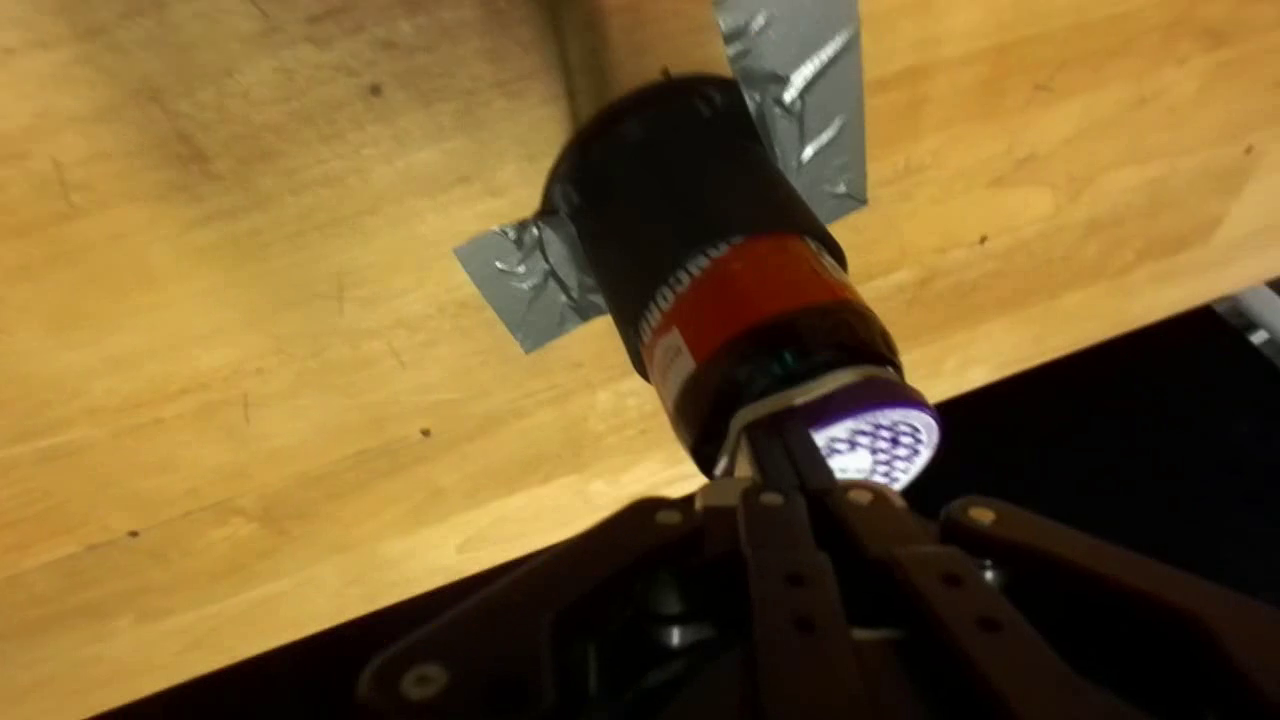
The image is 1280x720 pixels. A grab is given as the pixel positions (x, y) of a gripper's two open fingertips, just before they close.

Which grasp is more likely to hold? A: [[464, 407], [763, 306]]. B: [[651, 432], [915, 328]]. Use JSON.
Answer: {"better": "B", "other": "finger_hits_object"}

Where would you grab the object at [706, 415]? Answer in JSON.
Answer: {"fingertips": [[658, 435], [911, 316]]}

